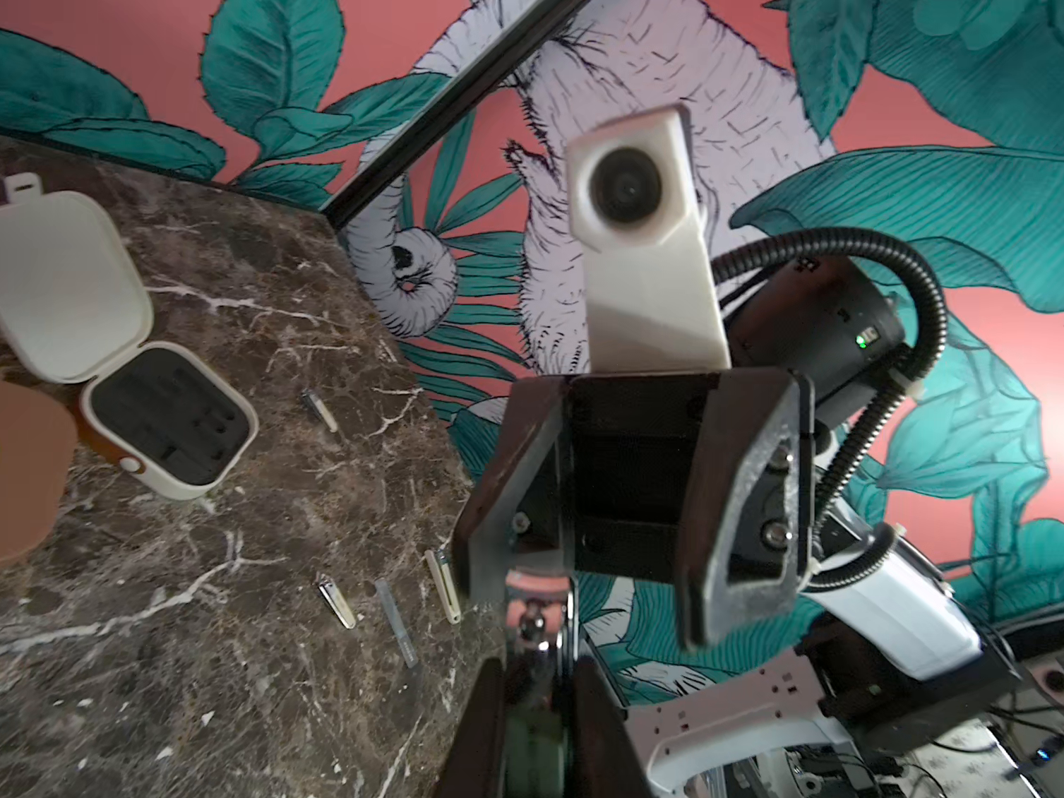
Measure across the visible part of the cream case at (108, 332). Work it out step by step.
Physical size ≈ 9.8 cm
Edge pixels: (46, 379), (150, 301)
Size in pixels = √((150 − 46)² + (379 − 301)²) = 130 px
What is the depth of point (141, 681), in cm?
30.2
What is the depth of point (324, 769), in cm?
37.1
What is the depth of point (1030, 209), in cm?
56.0
